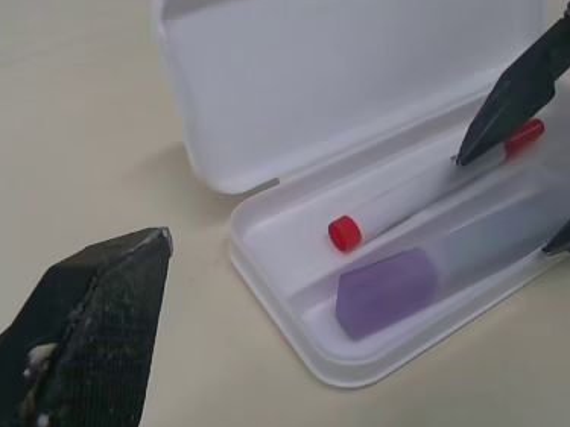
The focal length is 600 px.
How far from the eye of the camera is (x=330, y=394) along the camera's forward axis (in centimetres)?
21.0

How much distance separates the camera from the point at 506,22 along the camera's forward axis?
0.288 m

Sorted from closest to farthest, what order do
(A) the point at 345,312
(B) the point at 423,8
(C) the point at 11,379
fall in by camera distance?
(C) the point at 11,379
(A) the point at 345,312
(B) the point at 423,8

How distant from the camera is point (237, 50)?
8.86 inches

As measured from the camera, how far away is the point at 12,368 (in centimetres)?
6.4

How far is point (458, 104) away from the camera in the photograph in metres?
0.292

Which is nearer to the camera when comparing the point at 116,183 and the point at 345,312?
the point at 345,312

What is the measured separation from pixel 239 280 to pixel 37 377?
0.586ft

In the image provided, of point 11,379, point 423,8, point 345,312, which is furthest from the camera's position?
point 423,8

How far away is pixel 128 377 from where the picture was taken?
8.2 centimetres

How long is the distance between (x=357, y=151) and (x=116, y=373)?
20.6 cm

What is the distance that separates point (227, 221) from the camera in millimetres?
261

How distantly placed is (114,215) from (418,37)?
0.156 m

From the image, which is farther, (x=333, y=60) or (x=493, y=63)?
(x=493, y=63)

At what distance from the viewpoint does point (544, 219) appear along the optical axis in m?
0.253

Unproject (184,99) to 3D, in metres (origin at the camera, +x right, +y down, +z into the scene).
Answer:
(-0.037, -0.042, 0.224)

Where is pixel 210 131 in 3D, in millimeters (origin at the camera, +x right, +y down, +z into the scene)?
(-29, -32, 235)

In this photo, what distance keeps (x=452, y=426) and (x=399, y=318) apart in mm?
42

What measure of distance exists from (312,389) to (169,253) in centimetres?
12.2

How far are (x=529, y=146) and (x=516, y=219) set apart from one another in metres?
0.054

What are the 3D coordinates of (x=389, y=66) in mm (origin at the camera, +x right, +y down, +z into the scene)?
(47, -66, 265)

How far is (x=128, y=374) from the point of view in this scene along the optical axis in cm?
8.2
